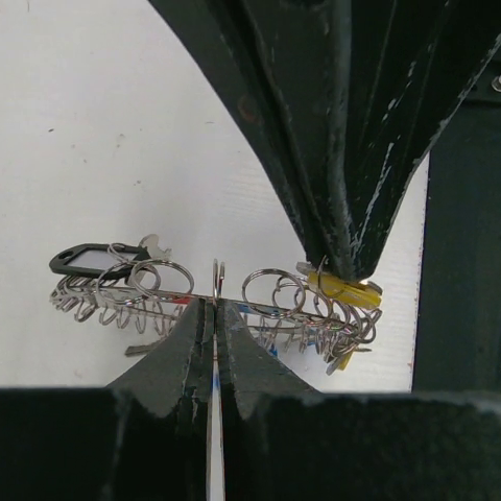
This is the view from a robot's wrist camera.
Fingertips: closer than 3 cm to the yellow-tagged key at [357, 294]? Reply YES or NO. NO
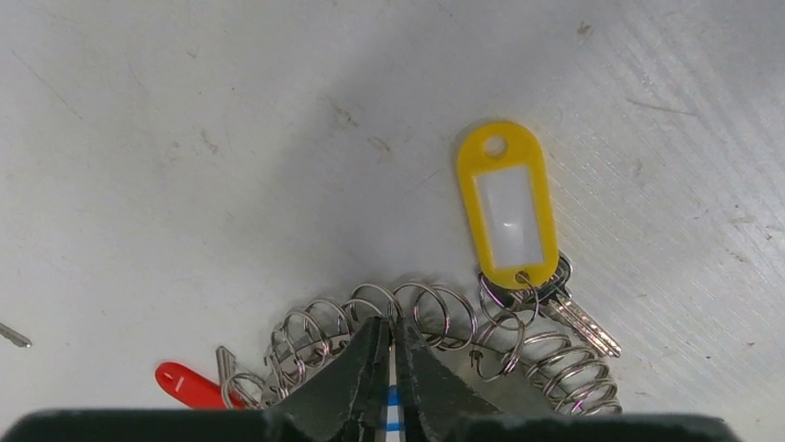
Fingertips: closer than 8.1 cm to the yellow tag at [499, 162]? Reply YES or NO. YES
